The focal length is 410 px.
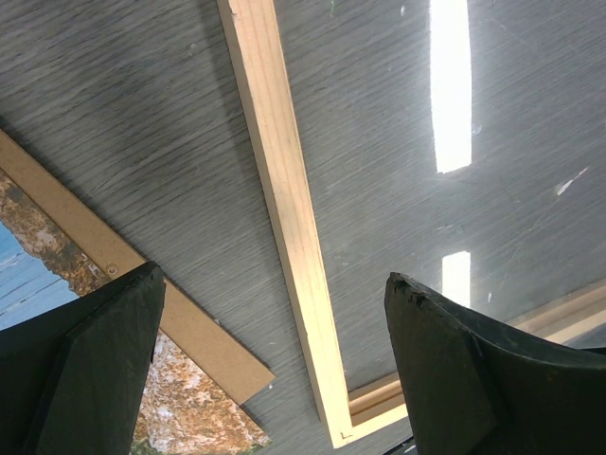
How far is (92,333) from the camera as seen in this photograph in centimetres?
9.1

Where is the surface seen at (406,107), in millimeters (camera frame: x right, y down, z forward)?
(50, -59, 203)

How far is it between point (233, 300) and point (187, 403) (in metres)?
0.067

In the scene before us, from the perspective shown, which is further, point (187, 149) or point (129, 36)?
point (187, 149)

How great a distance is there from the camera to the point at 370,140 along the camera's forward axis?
0.203 meters

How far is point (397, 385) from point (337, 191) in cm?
15.3

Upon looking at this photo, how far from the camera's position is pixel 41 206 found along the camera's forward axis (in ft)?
0.514

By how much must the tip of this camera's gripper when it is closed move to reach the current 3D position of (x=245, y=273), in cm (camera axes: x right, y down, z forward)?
(-1.8, 0.5, 5.8)

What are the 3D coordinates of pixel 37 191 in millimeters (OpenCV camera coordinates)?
(-104, -14, 154)

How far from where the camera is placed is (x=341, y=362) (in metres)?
0.235

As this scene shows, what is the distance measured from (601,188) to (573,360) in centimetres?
26.3

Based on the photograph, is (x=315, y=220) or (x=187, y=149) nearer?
(x=187, y=149)

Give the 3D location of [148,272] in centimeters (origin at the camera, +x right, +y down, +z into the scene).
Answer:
(-5.2, 1.5, 13.5)

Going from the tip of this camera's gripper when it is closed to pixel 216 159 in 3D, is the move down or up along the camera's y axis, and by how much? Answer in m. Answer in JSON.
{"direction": "up", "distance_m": 0.048}

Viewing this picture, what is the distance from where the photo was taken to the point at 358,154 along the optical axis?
0.204 meters

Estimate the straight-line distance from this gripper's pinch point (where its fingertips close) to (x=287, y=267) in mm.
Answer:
58

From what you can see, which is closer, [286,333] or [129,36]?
[129,36]

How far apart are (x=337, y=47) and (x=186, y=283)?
129 millimetres

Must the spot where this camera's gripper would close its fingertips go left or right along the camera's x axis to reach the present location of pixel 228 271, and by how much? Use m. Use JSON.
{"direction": "left", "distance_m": 0.026}

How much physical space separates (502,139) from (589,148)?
7.1 cm

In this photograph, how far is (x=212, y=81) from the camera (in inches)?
6.49

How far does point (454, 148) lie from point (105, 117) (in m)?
0.172

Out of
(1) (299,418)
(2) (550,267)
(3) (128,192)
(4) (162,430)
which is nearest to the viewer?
(3) (128,192)

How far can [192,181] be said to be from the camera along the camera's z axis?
0.586 ft

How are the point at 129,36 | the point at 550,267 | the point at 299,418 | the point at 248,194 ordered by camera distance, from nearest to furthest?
1. the point at 129,36
2. the point at 248,194
3. the point at 299,418
4. the point at 550,267

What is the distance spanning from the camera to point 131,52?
0.493 feet

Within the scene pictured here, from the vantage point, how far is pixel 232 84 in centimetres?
16.8
